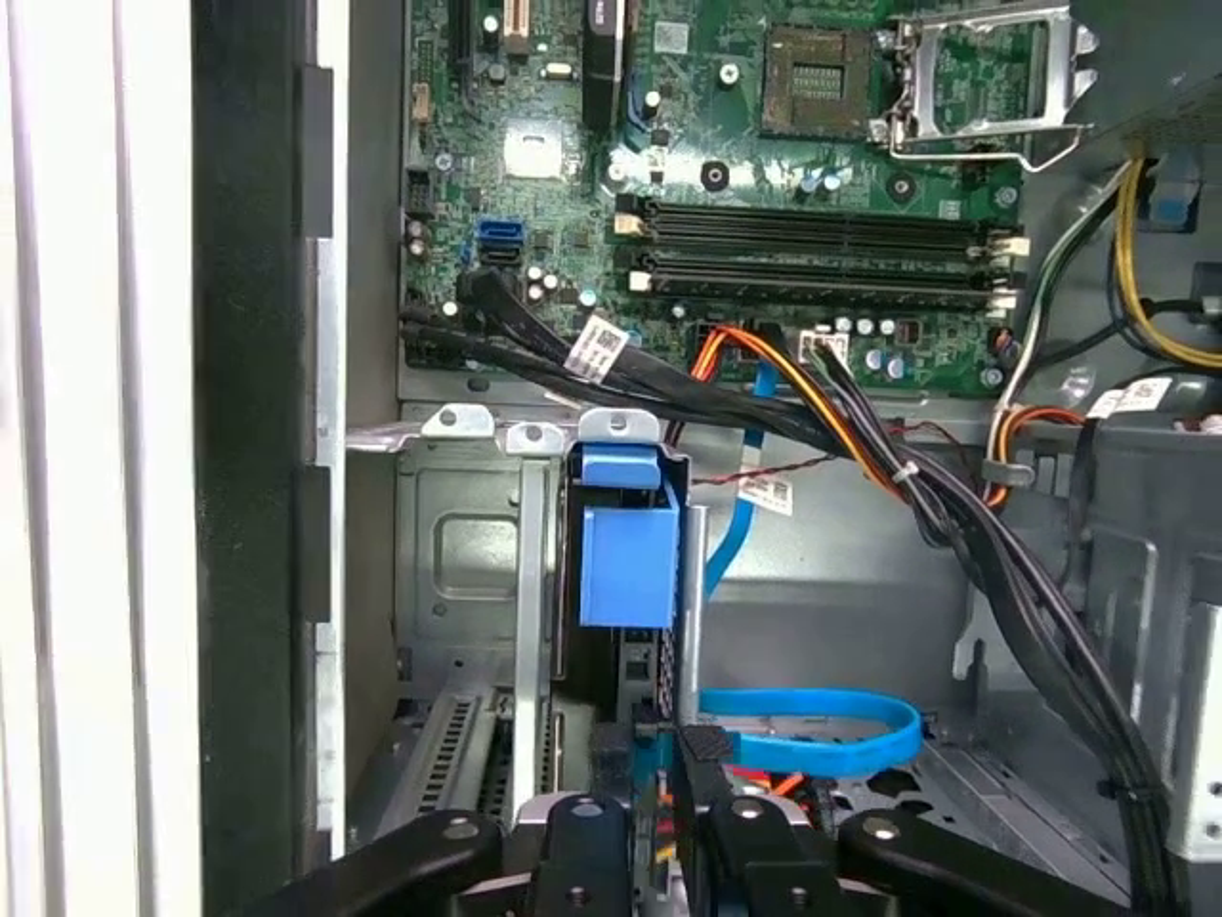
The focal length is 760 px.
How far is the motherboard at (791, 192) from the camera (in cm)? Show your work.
True size ≈ 24.5 cm
Edges: (405, 176), (1019, 202)
Size in the image = √((1019 − 405)² + (202 − 176)²) = 615 px
Depth = focal length × true size / size in the image = 760 × 24.5 / 615 = 30.3 cm
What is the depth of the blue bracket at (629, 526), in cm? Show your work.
True size ≈ 4.0 cm
Edges: (628, 625), (630, 446)
Size in the image = √((630 − 628)² + (625 − 446)²) = 179 px
Depth = focal length × true size / size in the image = 760 × 4.0 / 179 = 17.0 cm
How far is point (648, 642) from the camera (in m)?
0.17
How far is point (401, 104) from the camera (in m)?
0.29
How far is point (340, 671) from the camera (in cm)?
15.7
